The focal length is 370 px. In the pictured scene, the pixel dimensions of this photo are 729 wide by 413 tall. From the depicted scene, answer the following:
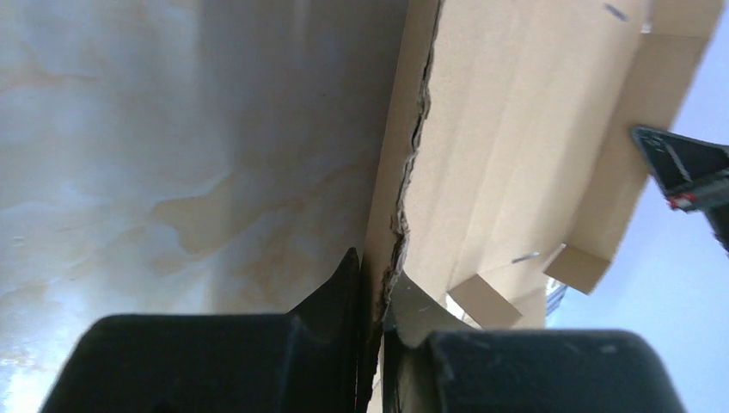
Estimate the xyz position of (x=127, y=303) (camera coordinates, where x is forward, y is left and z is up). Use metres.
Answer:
(0.128, 0.085, -0.034)

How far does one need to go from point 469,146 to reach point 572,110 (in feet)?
0.512

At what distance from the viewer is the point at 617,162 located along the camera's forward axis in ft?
1.384

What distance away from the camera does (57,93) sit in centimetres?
9.3

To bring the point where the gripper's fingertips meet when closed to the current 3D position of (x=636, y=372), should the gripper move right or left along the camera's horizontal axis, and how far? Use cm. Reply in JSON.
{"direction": "right", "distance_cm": 2.2}

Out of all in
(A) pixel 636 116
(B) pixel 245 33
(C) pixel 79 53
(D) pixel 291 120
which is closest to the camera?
(C) pixel 79 53

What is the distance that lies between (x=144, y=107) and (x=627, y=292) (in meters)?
0.911

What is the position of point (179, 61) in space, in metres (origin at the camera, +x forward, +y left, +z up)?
(0.110, 0.057, 0.043)

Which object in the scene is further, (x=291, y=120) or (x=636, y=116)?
(x=636, y=116)

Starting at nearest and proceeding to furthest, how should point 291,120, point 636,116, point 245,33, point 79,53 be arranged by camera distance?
point 79,53 < point 245,33 < point 291,120 < point 636,116

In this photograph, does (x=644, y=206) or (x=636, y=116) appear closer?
(x=636, y=116)

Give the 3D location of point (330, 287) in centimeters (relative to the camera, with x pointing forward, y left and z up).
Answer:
(10.1, 1.1, -2.2)

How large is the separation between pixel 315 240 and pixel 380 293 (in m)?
0.091

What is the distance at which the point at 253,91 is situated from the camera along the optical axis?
5.13 inches

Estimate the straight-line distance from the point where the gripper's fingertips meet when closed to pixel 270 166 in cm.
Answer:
5.3

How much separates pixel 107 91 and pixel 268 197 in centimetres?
6.7

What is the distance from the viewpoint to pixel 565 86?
1.002 ft

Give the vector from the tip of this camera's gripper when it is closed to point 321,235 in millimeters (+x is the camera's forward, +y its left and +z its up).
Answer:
(36, 24, 5)

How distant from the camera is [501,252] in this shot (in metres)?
0.348

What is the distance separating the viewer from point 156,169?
118mm

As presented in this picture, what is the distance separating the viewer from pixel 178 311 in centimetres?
14.4

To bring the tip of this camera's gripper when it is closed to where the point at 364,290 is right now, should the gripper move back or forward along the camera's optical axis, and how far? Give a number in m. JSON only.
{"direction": "back", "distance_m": 0.036}

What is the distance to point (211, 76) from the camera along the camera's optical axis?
0.118 metres

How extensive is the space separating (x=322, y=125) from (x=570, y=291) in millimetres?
863

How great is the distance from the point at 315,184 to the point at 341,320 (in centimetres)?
9.9

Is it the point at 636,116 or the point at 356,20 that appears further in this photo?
the point at 636,116

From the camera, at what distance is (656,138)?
1.276 feet
